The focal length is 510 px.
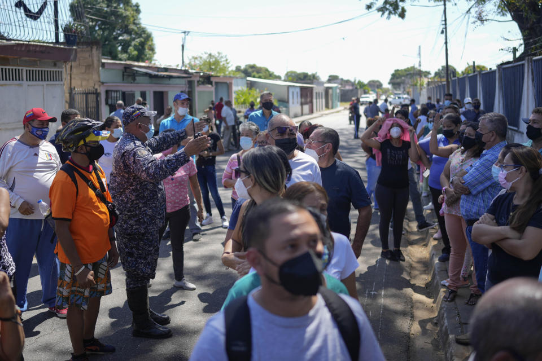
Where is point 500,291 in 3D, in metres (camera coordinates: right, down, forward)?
(0.71, 0.34, 1.57)

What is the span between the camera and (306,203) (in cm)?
272

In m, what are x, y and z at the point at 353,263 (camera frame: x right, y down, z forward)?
(0.44, 0.44, 2.68)

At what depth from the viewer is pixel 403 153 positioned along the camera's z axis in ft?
22.2

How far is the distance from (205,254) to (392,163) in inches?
112

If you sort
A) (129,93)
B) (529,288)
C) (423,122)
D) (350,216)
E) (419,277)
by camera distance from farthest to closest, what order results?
(129,93), (423,122), (350,216), (419,277), (529,288)

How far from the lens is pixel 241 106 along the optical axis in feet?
128

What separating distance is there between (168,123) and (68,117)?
164cm

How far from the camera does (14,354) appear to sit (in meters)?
2.27

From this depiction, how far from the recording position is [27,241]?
5.06m

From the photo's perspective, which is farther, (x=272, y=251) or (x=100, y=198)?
(x=100, y=198)

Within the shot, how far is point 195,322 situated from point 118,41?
4223cm

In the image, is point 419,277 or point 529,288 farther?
point 419,277

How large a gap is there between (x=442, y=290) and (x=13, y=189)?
4.59 meters

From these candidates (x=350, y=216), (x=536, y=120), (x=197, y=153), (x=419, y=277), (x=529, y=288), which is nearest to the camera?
(x=529, y=288)

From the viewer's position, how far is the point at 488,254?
15.6 feet

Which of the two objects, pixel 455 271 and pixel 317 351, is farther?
pixel 455 271

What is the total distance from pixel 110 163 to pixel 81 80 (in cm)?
1318

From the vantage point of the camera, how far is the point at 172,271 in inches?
255

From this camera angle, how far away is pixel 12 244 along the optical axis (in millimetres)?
4996

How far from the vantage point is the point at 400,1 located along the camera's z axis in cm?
1684

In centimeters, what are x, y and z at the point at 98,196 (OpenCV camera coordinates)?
(-136, 13, 399)

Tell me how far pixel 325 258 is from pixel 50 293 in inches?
156
